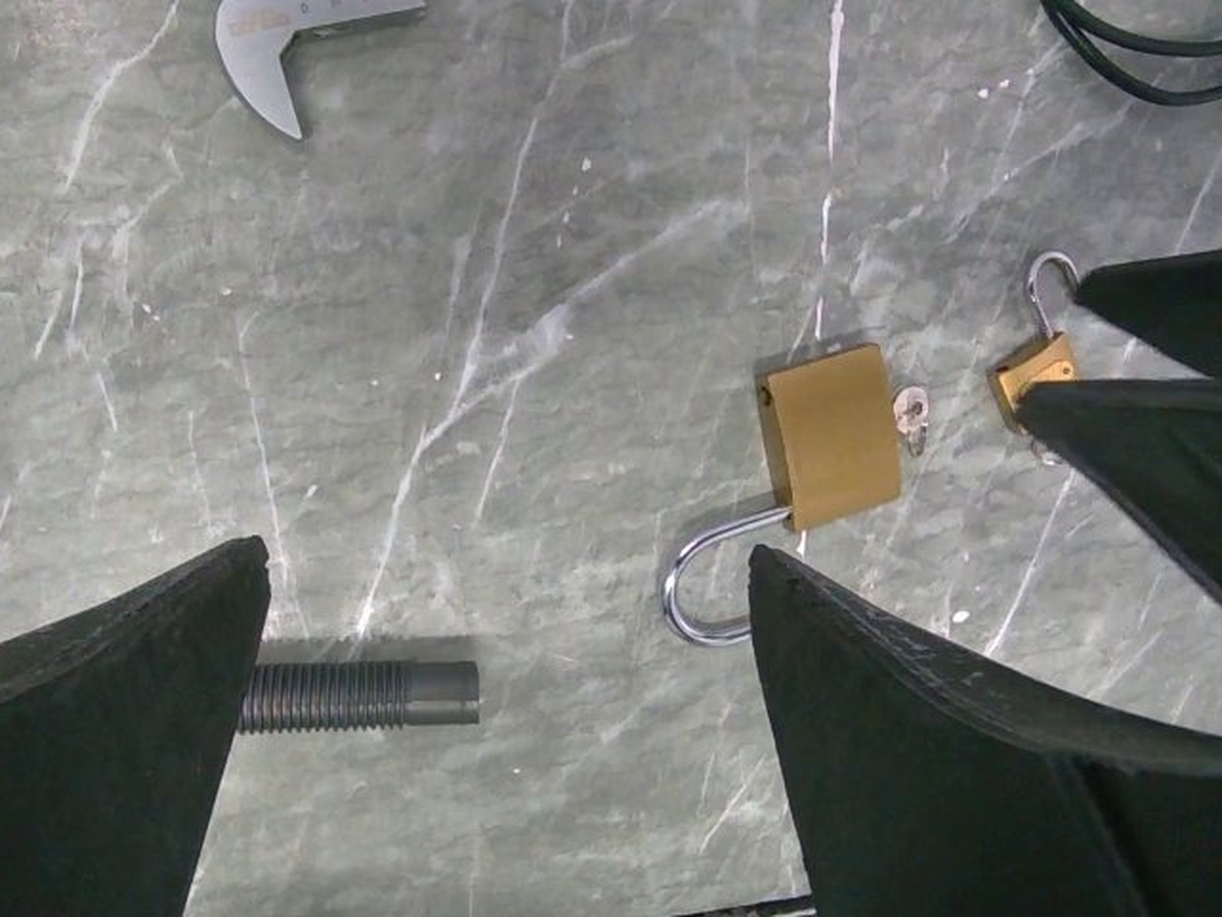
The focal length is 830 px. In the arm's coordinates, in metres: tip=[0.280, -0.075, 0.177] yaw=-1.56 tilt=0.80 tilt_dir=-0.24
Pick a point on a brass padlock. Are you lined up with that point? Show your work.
Brass padlock: at (831, 415)
Going straight down, the gripper lands at: (416, 457)
Error right in the picture ≈ 0.160 m
Error up in the picture ≈ 0.016 m
Picture right, in the arm's axes = (cos(yaw), sin(yaw)) = (cos(-1.56), sin(-1.56)) = (0.011, -1.000)
Picture up, in the arm's axes = (-sin(yaw), cos(yaw)) = (1.000, 0.011)
Move = error right × picture right + error up × picture up = 0.160 × (0.011, -1.000) + 0.016 × (1.000, 0.011) = (0.018, -0.160) m
Goal = tip + move = (0.280, -0.075) + (0.018, -0.160) = (0.298, -0.235) m
Length of the move = √(0.018² + (-0.160)²) = 0.161 m
Lined up (within 0.02 m)? 0.161 ≥ 0.02, so no
